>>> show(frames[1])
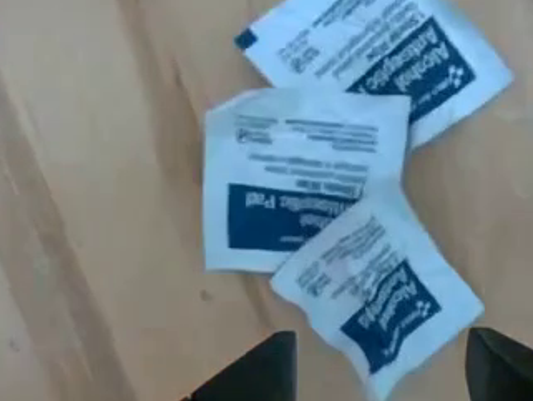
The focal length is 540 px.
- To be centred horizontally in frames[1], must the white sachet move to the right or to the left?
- Left.
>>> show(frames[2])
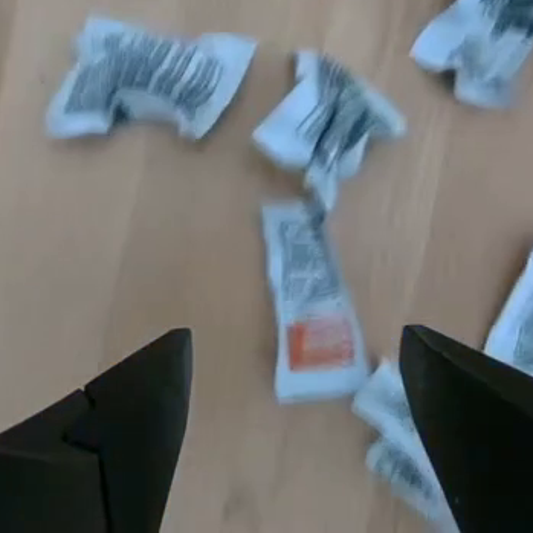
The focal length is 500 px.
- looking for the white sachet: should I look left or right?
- Left.
